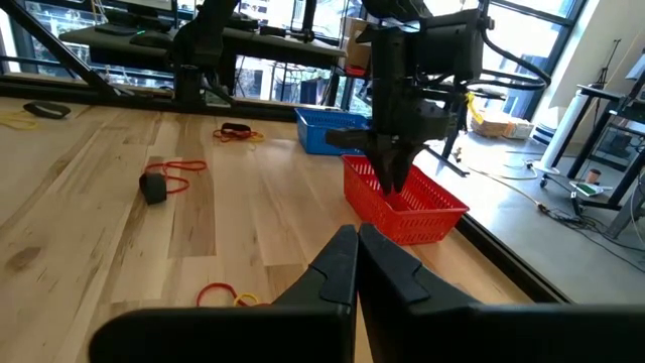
> How far is the red basket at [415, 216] from where the fingertips are? Roughly is fine. Spell it out.
two hundred sixty-five millimetres
